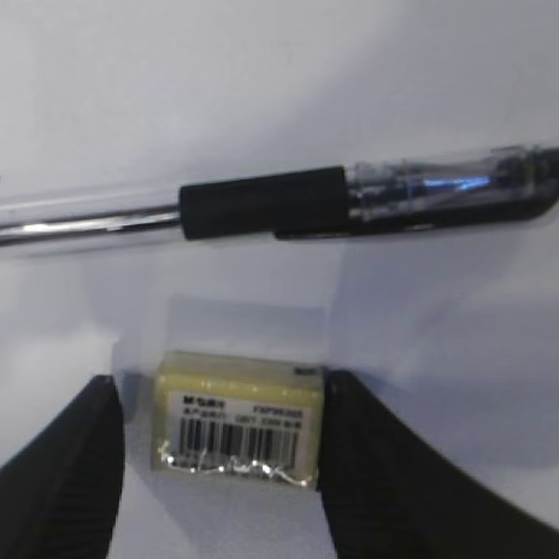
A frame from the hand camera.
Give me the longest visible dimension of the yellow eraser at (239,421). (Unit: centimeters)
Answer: about 3.1 centimetres
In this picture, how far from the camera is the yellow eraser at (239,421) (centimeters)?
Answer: about 10.7 centimetres
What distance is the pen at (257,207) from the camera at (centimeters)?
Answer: about 10.1 centimetres
